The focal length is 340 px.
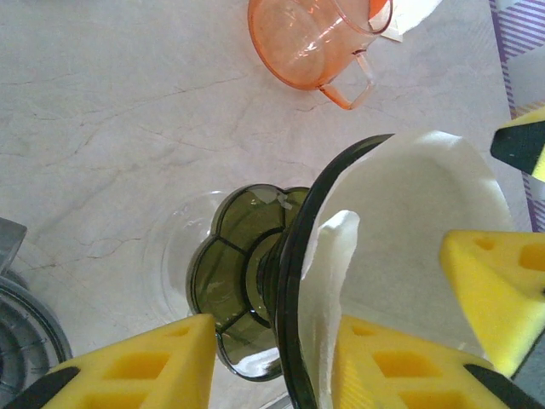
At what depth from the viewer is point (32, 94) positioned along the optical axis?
7.86 inches

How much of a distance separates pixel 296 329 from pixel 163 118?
0.20 metres

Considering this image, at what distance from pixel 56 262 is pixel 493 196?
226 millimetres

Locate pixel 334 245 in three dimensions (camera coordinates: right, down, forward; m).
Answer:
(0.016, 0.010, 0.080)

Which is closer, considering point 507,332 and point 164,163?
point 507,332

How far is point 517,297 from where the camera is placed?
8.2 centimetres

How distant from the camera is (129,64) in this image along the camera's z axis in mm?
232

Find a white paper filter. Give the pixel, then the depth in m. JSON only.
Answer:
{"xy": [409, 229], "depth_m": 0.129}

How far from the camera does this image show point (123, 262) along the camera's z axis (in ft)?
0.72

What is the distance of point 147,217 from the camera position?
0.754ft

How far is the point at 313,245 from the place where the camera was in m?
0.08

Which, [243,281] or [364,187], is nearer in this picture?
[364,187]

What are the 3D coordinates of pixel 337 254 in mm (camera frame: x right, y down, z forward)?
(17, 12, 80)

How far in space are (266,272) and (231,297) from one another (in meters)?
0.02

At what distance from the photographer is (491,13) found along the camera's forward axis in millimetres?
573

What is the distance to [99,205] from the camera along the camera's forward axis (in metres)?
0.21

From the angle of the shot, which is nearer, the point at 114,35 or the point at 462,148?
the point at 462,148

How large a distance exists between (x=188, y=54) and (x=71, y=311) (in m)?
0.20
